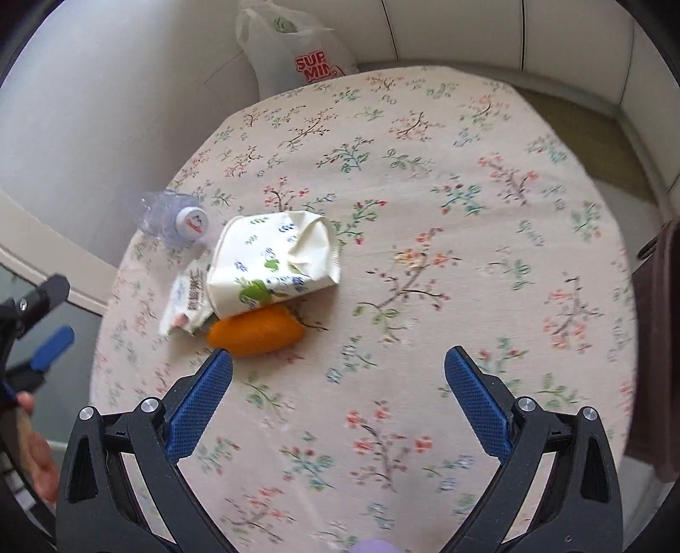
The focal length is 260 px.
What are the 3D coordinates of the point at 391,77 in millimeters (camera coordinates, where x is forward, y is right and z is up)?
(270, 68, 266)

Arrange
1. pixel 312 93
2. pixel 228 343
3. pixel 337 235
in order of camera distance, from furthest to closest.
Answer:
pixel 312 93 → pixel 337 235 → pixel 228 343

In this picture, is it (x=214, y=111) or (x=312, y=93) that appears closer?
(x=312, y=93)

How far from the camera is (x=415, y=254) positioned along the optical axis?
0.17 metres

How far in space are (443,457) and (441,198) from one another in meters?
0.18

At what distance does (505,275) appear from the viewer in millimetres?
147

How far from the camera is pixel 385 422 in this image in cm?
13.8

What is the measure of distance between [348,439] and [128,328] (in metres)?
0.30

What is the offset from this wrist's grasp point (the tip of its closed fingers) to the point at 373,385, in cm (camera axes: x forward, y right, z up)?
(2.0, 1.9, -2.9)

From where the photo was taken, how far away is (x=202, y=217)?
0.22 meters

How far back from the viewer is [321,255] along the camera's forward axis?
0.16 metres

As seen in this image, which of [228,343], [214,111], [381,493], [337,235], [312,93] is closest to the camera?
[381,493]

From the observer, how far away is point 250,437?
0.516 feet

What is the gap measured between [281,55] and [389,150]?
579 mm

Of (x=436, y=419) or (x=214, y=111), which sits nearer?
(x=436, y=419)

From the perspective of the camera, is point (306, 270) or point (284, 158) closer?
point (306, 270)

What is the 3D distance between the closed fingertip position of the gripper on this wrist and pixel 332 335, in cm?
4.1

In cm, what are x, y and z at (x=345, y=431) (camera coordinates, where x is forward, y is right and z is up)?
(14.3, 0.3, -9.5)

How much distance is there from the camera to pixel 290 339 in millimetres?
165

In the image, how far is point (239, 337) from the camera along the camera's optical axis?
165 millimetres

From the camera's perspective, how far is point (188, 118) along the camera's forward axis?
1.529ft

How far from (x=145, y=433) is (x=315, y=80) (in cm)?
78.2

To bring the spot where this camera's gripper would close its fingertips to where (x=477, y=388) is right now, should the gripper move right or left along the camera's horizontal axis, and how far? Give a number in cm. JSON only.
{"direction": "right", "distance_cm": 4.7}

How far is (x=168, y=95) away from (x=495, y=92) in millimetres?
635

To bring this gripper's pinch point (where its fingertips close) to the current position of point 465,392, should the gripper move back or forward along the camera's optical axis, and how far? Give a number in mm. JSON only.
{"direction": "back", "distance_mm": 44}

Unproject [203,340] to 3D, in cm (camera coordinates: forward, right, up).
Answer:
(20.1, -11.9, -5.5)

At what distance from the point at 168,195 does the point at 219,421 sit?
0.756ft
